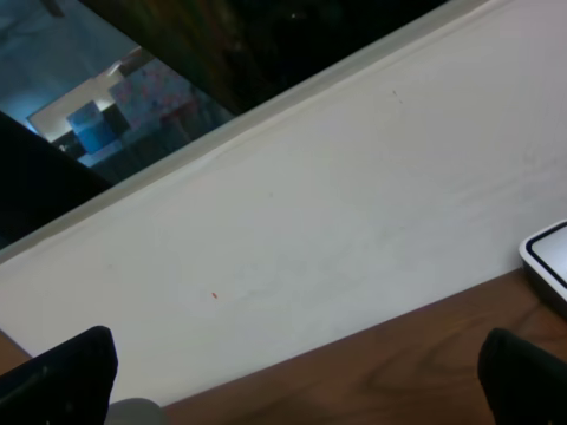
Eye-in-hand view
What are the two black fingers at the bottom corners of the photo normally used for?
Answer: Gripping and picking up objects
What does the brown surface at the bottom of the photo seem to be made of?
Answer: Wood, or a wood-look material
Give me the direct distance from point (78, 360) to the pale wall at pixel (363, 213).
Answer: approx. 46.6 cm
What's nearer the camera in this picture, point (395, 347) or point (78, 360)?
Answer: point (78, 360)
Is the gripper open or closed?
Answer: The gripper is open, with its two dark fingers wide apart.
